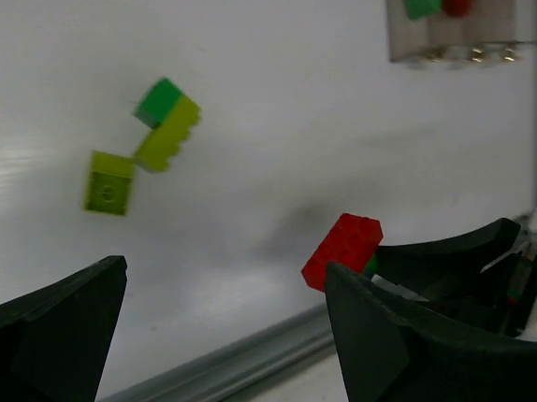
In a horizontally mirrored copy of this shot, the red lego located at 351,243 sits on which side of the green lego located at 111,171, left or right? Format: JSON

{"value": "left"}

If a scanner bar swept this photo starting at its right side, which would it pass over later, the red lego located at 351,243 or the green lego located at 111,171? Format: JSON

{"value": "the green lego"}

